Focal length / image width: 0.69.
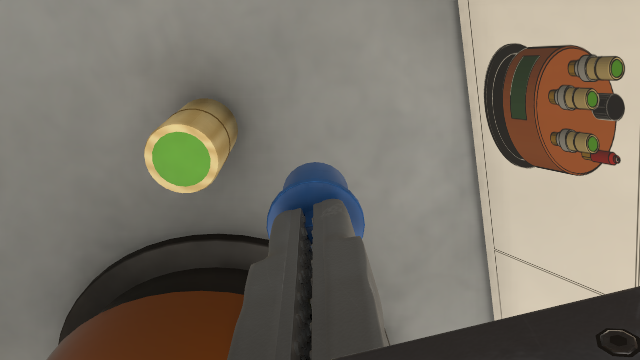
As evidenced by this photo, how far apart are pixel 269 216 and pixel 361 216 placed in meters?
0.032

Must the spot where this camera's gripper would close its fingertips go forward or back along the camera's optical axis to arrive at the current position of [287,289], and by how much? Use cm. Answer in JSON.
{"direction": "back", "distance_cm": 4.6}

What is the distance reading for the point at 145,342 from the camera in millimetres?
221

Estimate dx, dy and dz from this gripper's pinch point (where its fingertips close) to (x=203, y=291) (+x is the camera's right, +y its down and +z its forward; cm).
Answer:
(-6.6, 4.7, 10.2)

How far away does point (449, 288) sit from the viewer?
0.325m

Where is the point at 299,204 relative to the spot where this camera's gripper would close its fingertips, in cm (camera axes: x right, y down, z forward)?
(-0.6, -0.9, -0.1)

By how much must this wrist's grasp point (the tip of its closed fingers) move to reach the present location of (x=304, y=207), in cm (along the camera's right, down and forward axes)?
(-0.4, -0.8, -0.1)

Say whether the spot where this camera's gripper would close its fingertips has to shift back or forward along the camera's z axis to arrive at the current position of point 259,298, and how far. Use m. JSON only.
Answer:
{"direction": "back", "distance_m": 0.047}

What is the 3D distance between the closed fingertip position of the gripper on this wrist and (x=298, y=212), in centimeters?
1.1

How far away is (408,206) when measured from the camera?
300mm

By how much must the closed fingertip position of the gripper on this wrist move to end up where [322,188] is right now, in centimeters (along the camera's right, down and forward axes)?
(0.2, -1.4, -0.3)

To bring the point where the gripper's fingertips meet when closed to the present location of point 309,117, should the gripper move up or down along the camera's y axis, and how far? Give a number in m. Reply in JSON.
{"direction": "up", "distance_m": 0.056}

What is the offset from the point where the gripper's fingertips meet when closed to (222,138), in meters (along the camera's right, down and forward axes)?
(-0.050, -0.039, 0.079)

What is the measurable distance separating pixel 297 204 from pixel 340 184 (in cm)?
1.6

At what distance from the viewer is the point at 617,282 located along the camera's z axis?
0.754 ft

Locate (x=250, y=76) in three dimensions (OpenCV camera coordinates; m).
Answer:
(-0.042, -0.062, 0.266)

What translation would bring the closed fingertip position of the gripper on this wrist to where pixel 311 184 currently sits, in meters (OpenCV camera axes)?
(-0.001, -0.016, -0.004)

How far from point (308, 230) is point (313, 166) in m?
0.038

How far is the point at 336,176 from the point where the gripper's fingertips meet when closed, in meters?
0.027

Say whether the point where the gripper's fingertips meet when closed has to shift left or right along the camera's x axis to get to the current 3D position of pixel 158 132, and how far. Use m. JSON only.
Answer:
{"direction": "left", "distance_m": 0.077}
